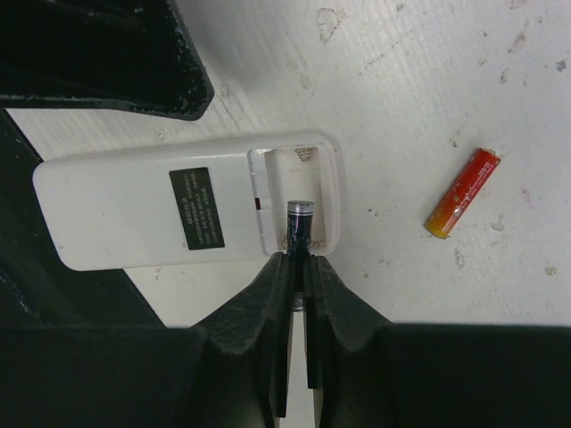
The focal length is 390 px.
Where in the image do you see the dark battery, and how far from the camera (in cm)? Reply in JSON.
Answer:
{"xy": [299, 227], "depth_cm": 14.0}

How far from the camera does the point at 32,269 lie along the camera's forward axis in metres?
0.21

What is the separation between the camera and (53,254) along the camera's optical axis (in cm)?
20.7

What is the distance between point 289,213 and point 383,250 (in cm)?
6.6

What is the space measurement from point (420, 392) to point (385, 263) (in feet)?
0.53

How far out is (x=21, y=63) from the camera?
86 millimetres

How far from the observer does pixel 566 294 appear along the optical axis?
183mm

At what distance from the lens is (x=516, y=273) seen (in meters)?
0.18

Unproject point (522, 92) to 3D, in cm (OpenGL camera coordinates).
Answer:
(9.8, 5.0, -15.3)

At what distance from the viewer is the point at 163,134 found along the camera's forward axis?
177 millimetres

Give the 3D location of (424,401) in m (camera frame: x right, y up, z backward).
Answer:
(0.011, -0.015, -0.030)

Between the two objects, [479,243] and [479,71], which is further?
[479,243]

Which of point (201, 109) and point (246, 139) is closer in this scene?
point (201, 109)

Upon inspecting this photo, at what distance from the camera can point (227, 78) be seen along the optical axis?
16.6 centimetres

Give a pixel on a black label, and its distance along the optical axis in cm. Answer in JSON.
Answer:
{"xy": [196, 208], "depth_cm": 16.9}

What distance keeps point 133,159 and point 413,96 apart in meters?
0.12

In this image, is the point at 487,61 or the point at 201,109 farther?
the point at 487,61

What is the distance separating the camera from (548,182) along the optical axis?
16.5cm

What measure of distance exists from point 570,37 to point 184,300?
0.21 meters

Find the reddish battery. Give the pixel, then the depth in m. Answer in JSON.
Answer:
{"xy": [462, 193], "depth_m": 0.162}

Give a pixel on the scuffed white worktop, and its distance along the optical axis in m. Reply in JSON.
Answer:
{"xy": [555, 107], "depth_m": 0.154}
